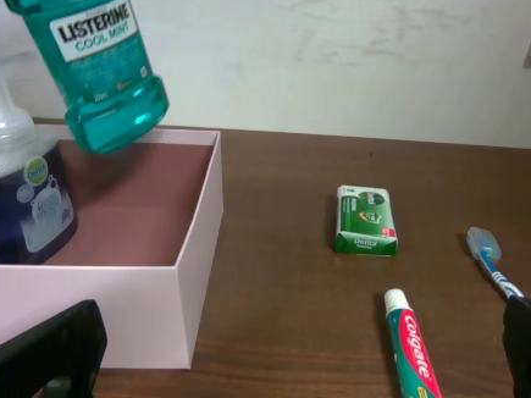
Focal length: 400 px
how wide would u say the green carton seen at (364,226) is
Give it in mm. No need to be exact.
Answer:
52
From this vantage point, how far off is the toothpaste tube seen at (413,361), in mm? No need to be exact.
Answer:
258
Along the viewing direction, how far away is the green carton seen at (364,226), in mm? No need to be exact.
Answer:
373
